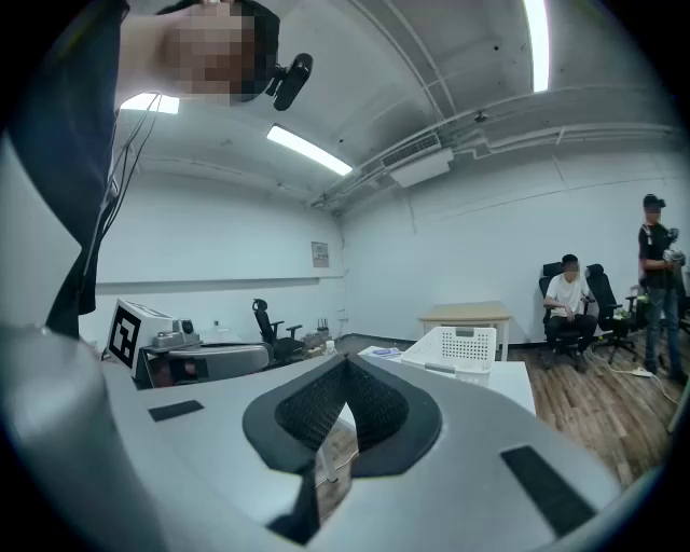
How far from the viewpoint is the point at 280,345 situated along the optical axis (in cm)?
204.7

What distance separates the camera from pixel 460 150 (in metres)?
1.66

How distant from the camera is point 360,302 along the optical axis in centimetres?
363.2

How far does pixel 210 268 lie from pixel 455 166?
13.973 feet

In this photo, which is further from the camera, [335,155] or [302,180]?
[302,180]

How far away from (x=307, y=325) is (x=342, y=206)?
2.79m

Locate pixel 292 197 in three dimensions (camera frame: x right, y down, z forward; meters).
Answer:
(-1.115, -1.618, 3.125)

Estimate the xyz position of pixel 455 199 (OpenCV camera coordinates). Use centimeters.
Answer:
(180.1, -124.5, 225.7)

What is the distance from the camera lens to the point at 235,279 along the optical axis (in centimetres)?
232.2

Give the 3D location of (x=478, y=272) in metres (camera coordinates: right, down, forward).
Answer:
(2.011, -0.048, 2.093)

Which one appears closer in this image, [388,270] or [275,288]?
[275,288]

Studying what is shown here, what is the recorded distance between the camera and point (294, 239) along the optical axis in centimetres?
309.5

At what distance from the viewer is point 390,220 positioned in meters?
3.09

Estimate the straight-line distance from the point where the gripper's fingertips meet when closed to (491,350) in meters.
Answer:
0.73

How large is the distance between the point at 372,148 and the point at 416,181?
37.73 inches

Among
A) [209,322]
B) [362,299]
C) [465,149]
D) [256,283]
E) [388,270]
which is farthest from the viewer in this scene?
[362,299]

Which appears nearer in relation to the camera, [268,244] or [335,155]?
[335,155]

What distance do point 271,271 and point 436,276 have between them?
9.288 ft

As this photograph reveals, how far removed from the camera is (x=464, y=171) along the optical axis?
209.3cm

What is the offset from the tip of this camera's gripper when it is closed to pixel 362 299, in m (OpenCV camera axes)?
(0.375, 0.476, 3.475)

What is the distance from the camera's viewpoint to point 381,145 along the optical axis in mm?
2307

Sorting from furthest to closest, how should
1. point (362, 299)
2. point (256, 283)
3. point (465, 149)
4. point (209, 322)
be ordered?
1. point (362, 299)
2. point (256, 283)
3. point (209, 322)
4. point (465, 149)

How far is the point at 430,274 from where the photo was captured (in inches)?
102.81

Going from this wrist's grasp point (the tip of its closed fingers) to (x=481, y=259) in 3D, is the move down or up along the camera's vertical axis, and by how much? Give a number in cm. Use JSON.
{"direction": "up", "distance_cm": 29.7}

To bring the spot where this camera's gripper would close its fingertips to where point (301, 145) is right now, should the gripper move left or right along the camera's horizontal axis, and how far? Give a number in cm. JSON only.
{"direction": "left", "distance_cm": 50.7}

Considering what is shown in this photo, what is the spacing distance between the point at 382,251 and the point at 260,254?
7.538 ft

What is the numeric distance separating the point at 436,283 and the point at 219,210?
12.357 feet
